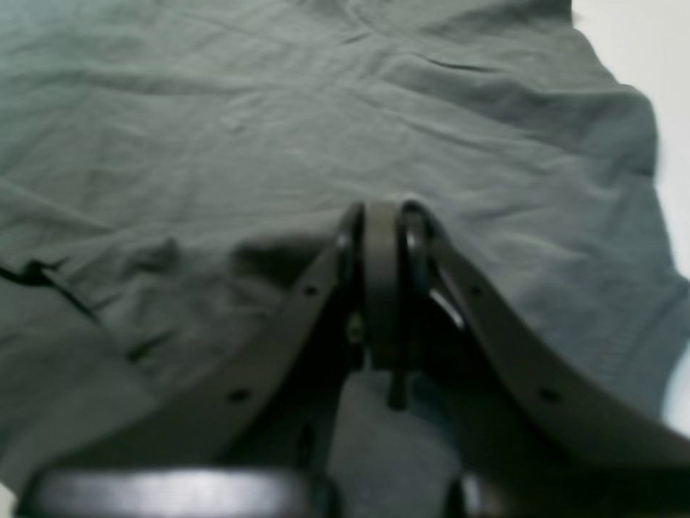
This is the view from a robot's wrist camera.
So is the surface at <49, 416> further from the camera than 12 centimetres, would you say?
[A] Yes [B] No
[A]
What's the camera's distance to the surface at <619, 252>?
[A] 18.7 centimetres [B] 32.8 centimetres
[A]
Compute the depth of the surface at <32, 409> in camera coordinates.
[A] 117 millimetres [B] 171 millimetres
[B]
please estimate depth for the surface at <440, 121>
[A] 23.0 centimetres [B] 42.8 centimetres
[A]
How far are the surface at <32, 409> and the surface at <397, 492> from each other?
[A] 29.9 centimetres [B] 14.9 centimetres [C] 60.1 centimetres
[B]
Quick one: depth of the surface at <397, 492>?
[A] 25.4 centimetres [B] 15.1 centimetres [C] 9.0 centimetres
[B]
